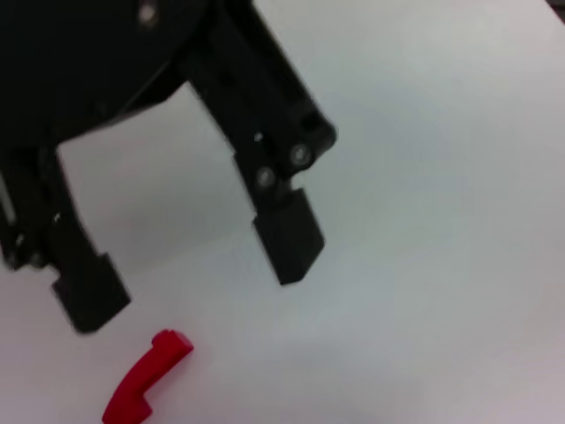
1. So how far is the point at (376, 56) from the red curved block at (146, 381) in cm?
About 19.8 centimetres
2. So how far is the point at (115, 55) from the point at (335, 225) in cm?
About 16.3 centimetres
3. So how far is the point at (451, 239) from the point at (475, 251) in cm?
About 1.1 centimetres
